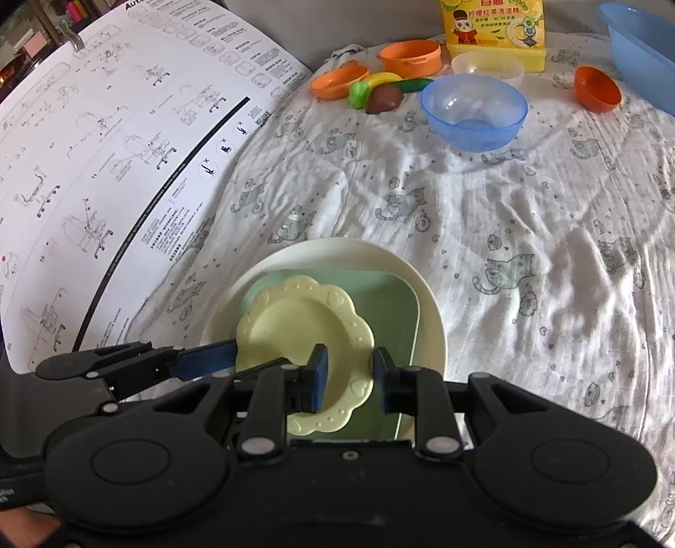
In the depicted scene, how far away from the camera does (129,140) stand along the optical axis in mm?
344

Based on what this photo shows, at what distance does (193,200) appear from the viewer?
38.6 centimetres

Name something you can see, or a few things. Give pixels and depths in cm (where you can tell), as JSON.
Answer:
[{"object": "yellow detergent box", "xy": [493, 25]}, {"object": "printed instruction sheet", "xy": [105, 168], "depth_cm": 32.2}, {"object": "cat-print white cloth", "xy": [506, 210], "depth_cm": 22.2}, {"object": "clear bowl", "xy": [487, 68]}, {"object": "large blue basin", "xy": [641, 50]}, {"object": "pale yellow scalloped plate", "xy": [304, 329], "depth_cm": 17.1}]

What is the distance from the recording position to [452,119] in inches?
11.58

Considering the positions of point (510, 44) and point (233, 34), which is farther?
point (233, 34)

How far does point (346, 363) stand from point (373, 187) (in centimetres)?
18.4

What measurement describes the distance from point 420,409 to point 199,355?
0.500ft

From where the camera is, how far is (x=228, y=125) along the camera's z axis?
433mm

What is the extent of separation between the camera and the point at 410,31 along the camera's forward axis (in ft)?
1.455

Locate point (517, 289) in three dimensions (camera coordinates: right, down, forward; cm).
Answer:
(11.3, 0.8, 19.0)

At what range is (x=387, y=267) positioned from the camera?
0.697 feet

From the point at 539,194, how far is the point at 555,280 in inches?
3.25

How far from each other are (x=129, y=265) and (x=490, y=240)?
402 mm

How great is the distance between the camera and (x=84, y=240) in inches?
11.73

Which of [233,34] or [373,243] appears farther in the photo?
[233,34]

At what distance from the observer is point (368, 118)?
0.345m

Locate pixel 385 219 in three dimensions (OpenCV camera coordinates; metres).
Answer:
(0.030, -0.049, 0.257)

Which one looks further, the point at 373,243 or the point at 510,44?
the point at 510,44
